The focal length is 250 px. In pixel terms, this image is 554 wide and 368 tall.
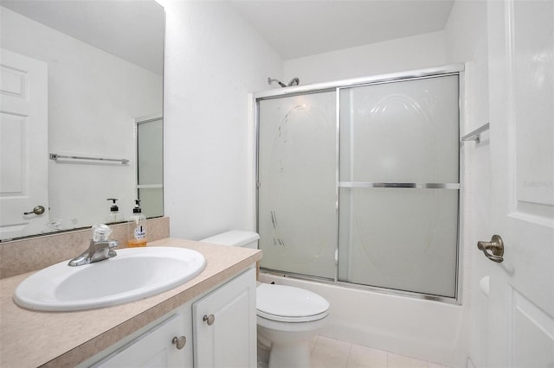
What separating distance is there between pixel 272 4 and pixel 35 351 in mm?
2223

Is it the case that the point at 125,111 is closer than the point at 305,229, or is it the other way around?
the point at 125,111

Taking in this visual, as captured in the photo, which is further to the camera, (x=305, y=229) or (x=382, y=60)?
(x=382, y=60)

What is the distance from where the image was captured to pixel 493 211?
731mm

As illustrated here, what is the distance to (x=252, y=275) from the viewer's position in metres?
1.01

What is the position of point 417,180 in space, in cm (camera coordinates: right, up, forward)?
(95, 3, 166)

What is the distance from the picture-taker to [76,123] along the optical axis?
0.94 m

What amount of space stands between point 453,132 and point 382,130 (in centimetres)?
42

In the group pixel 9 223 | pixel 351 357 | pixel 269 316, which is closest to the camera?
pixel 9 223

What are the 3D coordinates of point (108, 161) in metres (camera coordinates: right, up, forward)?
(-0.72, 0.09, 1.05)

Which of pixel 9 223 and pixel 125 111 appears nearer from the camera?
pixel 9 223

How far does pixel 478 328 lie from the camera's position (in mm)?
1364

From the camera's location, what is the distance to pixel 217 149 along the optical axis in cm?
174

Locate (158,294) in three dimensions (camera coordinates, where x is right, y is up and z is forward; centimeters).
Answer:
(-30, -28, 64)

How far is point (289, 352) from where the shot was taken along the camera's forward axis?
4.57 ft

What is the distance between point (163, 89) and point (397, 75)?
4.88ft

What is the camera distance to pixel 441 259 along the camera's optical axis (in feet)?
5.29

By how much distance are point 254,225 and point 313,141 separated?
2.85 feet

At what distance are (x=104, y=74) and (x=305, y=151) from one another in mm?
1351

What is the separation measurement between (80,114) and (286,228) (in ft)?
4.96

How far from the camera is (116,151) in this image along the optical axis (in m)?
1.08

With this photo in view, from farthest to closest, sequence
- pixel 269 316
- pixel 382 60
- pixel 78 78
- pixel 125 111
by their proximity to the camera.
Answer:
pixel 382 60
pixel 269 316
pixel 125 111
pixel 78 78

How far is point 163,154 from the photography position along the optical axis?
132cm
